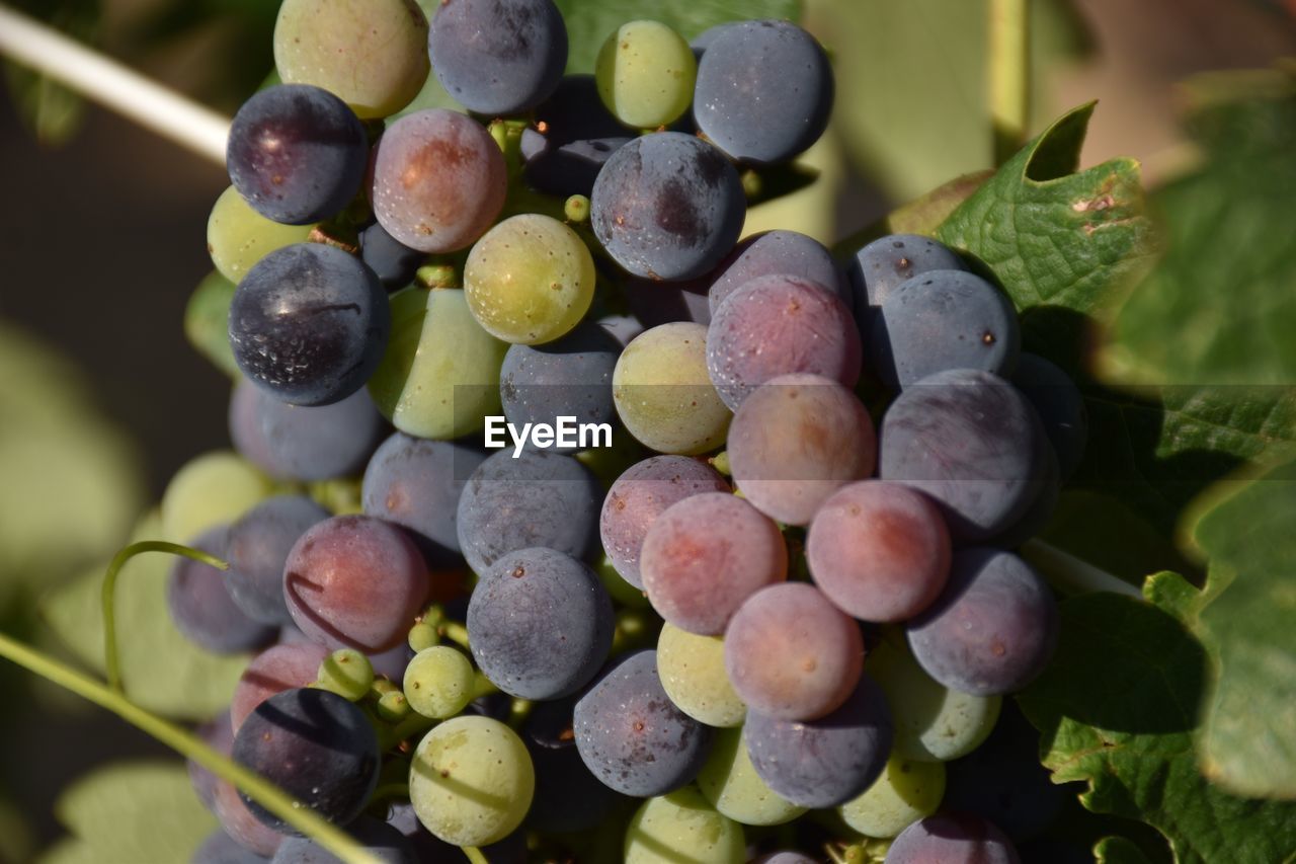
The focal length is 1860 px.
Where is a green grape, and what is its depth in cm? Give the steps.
Position in the image: (437, 366)
Opposite edges: (431, 290), (443, 440)
Size in pixels = √((443 - 431)² + (440 - 290)²) = 150 px
Physical size ≈ 1.4 cm
Distance from the camera = focal length · physical size / size in pixels = 1860 · 1.4 / 150 = 17.4 cm
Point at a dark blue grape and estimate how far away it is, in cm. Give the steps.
Position in the image: (966, 449)
Opposite edges: (905, 389), (1027, 507)
Size in pixels = √((1027 - 905)² + (507 - 389)²) = 170 px
Physical size ≈ 1.3 cm
Distance from the camera = focal length · physical size / size in pixels = 1860 · 1.3 / 170 = 14.2 cm
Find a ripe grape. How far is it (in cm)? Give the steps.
Position in the image: (799, 445)
Opposite edges: (744, 494), (855, 396)
Size in pixels = √((855 - 744)² + (494 - 396)²) = 148 px
Physical size ≈ 1.2 cm
Distance from the camera = focal length · physical size / size in pixels = 1860 · 1.2 / 148 = 15.1 cm
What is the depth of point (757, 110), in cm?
16.6
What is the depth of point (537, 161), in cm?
17.0
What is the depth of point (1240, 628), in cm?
14.1
